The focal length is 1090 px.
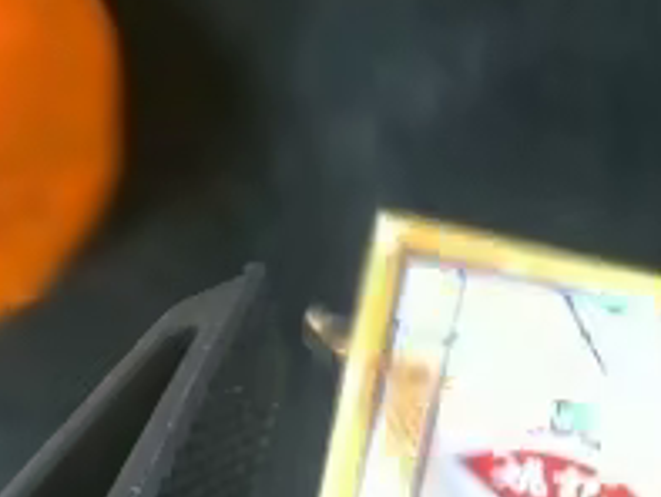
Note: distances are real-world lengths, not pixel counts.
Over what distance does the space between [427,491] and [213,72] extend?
0.228ft

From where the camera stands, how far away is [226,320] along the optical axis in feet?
0.368

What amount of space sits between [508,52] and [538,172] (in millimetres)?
18

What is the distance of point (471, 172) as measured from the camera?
16.3 centimetres

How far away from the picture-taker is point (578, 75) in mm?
158

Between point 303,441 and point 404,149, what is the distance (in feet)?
0.155

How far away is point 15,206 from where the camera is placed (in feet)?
0.448

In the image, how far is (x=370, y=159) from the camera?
167 millimetres

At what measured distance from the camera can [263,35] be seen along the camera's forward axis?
170 mm

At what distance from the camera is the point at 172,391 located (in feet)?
0.342

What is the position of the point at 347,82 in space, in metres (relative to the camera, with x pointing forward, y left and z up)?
(0.167, -0.003, 0.024)

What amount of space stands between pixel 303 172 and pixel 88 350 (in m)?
0.044

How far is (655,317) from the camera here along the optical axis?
141mm

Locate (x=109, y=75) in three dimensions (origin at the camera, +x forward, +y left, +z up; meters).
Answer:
(0.149, 0.026, 0.021)

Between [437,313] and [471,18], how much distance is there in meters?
0.044

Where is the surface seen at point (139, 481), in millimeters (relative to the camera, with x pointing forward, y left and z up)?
(94, 15, -19)

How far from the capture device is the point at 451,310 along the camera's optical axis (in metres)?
0.149
